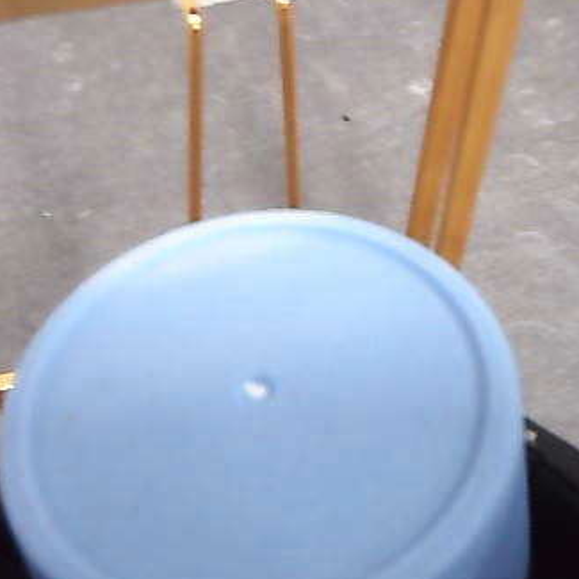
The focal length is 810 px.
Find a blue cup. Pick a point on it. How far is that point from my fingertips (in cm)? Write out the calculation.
Where the fingertips would meet: pixel (294, 442), depth ≈ 13.3 cm
Blue cup: pixel (264, 481), depth ≈ 8.1 cm
Ahead = object depth − fingertip depth = 8.1 − 13.3 = -5.2 cm
Right of the fingertips ≈ -0.3 cm
Down from the fingertips ≈ -0.7 cm
Distance = √(ahead² + right² + down²) = √((-5.2)² + (-0.3)² + (-0.7)²) = 5.3 cm
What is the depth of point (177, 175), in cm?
33.4
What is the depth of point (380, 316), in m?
0.093
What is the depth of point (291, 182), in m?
0.323
